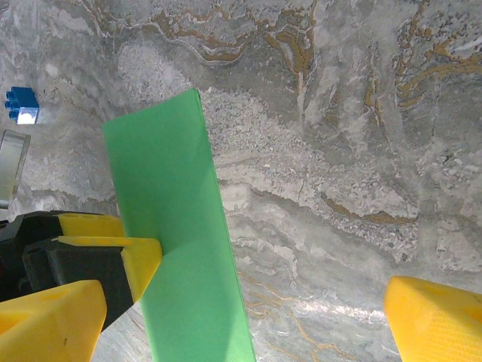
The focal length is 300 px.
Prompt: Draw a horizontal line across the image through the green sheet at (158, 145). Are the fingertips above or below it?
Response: below

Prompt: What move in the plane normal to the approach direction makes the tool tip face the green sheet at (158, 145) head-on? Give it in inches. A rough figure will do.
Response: left: 2; up: 0

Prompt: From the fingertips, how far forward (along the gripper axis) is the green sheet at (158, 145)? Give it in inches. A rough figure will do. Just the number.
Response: 5

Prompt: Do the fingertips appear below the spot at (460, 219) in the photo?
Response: yes

